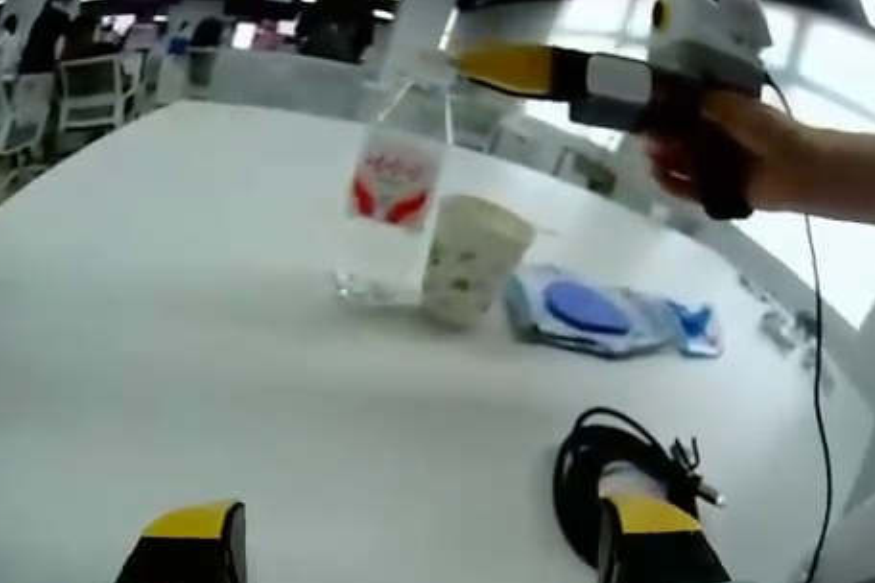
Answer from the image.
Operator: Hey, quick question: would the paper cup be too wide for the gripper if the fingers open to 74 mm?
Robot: No.
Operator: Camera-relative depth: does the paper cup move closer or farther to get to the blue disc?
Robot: Farther.
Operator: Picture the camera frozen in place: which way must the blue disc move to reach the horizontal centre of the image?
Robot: Left.
